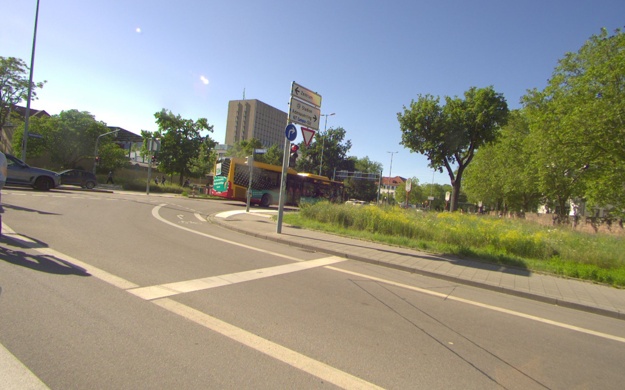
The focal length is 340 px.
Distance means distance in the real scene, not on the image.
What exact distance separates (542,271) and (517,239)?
1.93 metres

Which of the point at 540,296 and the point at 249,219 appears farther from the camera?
the point at 249,219

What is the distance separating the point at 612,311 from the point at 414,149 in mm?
20388

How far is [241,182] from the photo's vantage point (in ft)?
77.7

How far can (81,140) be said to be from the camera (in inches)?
1507

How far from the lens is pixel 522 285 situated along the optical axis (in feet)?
26.1

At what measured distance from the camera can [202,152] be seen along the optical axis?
46.2m

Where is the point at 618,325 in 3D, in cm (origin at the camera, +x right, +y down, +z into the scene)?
(559, 229, 603)

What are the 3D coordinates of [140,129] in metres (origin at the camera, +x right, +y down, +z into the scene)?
(-25.60, -9.34, 50.81)

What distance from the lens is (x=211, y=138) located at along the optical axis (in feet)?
184

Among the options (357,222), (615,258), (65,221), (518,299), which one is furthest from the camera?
(357,222)

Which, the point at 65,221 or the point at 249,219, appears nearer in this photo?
the point at 65,221

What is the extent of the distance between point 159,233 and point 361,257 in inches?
235

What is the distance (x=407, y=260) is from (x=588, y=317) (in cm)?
417

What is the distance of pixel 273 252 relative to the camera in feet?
29.9

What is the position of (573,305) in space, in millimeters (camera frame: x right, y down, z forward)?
(5398, 2207, 6848)

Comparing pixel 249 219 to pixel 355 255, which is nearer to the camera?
pixel 355 255

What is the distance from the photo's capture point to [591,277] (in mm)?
9059

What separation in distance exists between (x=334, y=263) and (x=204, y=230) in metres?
5.34

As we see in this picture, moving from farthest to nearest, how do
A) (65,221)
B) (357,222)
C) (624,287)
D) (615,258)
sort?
1. (357,222)
2. (615,258)
3. (65,221)
4. (624,287)

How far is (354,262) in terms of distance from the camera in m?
9.05

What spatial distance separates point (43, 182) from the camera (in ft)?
62.7

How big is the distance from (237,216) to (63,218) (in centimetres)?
759
